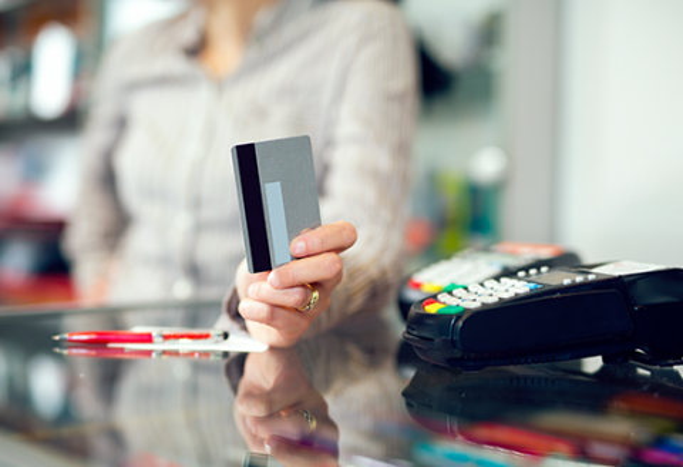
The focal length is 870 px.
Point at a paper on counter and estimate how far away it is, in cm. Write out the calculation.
Position in the image: (197, 345)
Endpoints: (110, 343), (266, 345)
Apparent size = √((266 − 110)² + (345 − 343)²) = 156 px
Real size ≈ 11.4 cm
Distance = focal length × real size ÷ apparent size = 870 × 11.4 ÷ 156 = 63.6 cm
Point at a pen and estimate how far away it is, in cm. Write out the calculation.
Position in the image: (141, 336)
Endpoints: (53, 338), (228, 335)
Apparent size = √((228 − 53)² + (338 − 335)²) = 175 px
Real size ≈ 12.9 cm
Distance = focal length × real size ÷ apparent size = 870 × 12.9 ÷ 175 = 64.1 cm
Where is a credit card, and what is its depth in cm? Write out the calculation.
Position in the image: (275, 198)
Endpoints: (269, 269), (279, 140)
Apparent size = √((279 − 269)² + (269 − 140)²) = 129 px
Real size ≈ 8.1 cm
Distance = focal length × real size ÷ apparent size = 870 × 8.1 ÷ 129 = 54.6 cm
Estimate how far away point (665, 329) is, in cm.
53.7
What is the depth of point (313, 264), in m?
0.564
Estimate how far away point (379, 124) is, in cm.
92.3
